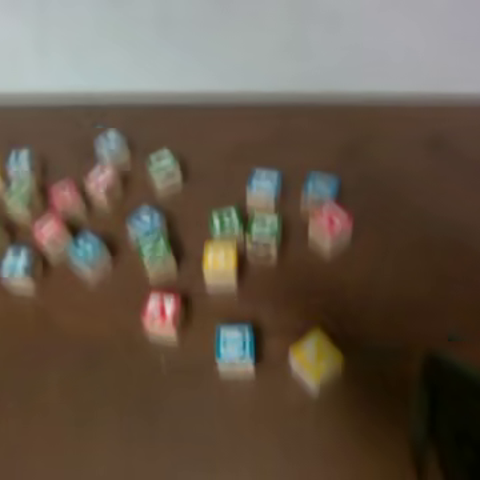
The width across the block at <315, 354> works out to 1.5 inches.
